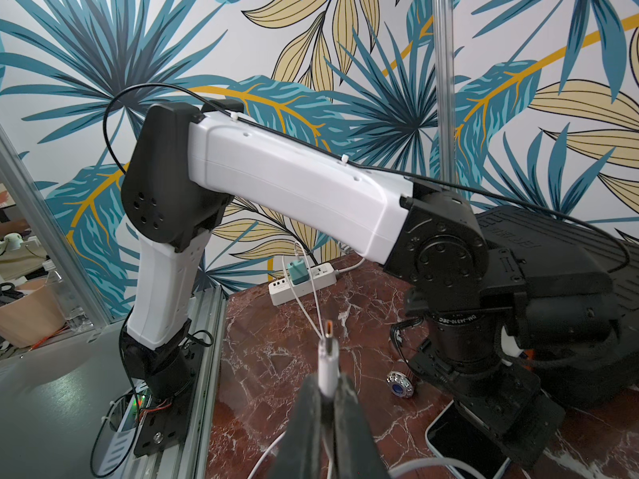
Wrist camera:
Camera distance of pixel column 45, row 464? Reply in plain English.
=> It's 414 millimetres away.
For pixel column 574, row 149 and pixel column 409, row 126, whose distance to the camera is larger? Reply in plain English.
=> Pixel column 409, row 126, by depth.
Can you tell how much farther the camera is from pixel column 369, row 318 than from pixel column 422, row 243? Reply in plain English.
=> 335 millimetres, approximately.
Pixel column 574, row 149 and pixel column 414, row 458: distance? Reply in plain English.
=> 553 millimetres
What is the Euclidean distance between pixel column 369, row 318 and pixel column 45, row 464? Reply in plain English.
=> About 542 millimetres, straight-line.
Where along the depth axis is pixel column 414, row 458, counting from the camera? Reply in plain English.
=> The camera is 313 millimetres from pixel column 414, row 458.
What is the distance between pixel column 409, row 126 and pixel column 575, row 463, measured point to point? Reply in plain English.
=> About 694 millimetres.
